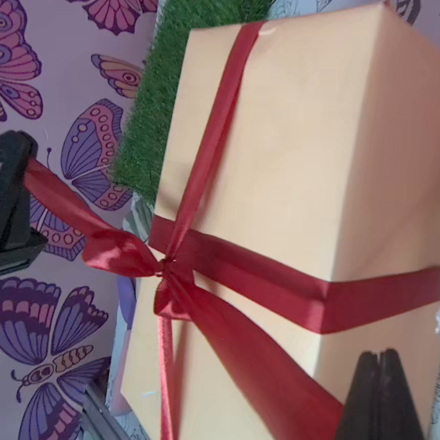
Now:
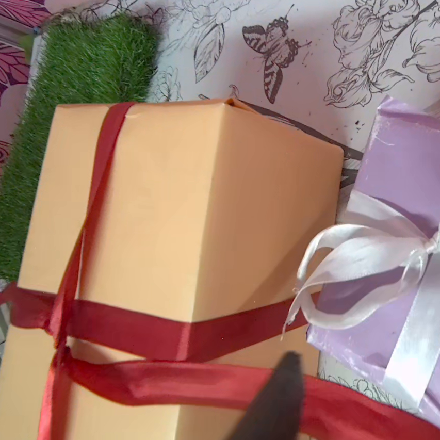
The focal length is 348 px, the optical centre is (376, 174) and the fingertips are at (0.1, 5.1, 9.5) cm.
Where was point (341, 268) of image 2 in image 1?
out of view
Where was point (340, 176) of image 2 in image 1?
out of view
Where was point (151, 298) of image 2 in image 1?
[282, 244]
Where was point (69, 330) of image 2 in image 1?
[194, 263]
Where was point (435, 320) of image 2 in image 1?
out of view
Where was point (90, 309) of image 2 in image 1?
[214, 244]
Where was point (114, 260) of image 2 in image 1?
[241, 194]
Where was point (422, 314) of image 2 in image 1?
out of view
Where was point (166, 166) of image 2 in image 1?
[306, 87]
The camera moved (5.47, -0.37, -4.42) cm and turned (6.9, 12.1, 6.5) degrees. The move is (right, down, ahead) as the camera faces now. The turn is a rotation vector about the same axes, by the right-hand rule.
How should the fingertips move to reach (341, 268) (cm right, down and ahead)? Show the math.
In image 1: out of view, so can't triangulate
Estimated depth ≈ 18.0 cm
Right of the camera ≈ -1.8 cm
Down from the camera ≈ 4.5 cm
From the fingertips = (right, down, depth) - fingertips = (-1.8, 4.5, 18.0) - (0.1, 5.1, 9.5) = (-1.9, -0.6, 8.5) cm
Would the fingertips close on that exact spot? no
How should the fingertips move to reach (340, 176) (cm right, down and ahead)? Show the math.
In image 1: out of view, so can't triangulate
Estimated depth ≈ 29.1 cm
Right of the camera = (x - centre x) * depth / focal length = (340 - 376) * 29.1 / 348 = -3.0 cm
Down from the camera = (y - centre y) * depth / focal length = (176 - 174) * 29.1 / 348 = 0.2 cm
From the fingertips = (right, down, depth) - fingertips = (-3.0, 0.2, 29.1) - (0.1, 5.1, 9.5) = (-3.1, -4.9, 19.6) cm
Would the fingertips close on that exact spot? no
